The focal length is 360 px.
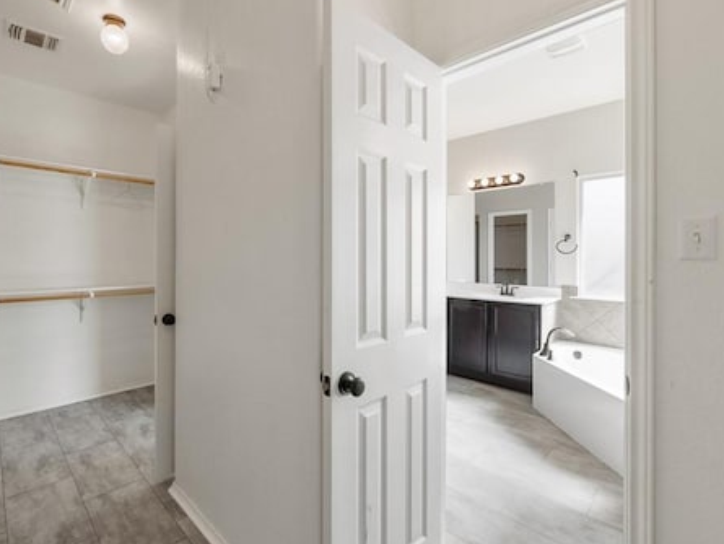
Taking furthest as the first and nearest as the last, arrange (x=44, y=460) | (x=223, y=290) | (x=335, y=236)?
1. (x=44, y=460)
2. (x=223, y=290)
3. (x=335, y=236)

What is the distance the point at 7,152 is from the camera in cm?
260

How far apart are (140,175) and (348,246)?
3301 millimetres

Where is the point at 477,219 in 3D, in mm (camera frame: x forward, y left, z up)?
(4537, -1325, 637)

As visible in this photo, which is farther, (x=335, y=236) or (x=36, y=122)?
(x=36, y=122)

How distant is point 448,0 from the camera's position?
155cm

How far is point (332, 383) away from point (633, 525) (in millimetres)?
993

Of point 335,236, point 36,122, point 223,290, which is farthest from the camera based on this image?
point 36,122

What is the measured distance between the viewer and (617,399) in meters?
2.56

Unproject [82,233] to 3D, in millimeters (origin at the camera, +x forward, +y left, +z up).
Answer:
(2977, 2567, 348)

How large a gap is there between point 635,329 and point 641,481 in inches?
17.4

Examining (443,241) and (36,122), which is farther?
(36,122)

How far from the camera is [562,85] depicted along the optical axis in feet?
10.8

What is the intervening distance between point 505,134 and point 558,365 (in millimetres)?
2592

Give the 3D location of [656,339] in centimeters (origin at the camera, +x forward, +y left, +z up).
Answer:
(116, -83, -19)

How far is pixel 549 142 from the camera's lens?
405cm

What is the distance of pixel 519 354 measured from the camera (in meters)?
3.77

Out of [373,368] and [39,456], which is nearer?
[373,368]

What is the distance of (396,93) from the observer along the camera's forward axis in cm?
128

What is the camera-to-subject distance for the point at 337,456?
42.3 inches

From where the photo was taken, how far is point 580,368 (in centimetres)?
341

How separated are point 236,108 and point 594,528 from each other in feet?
8.57

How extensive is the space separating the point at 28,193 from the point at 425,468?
3560 mm
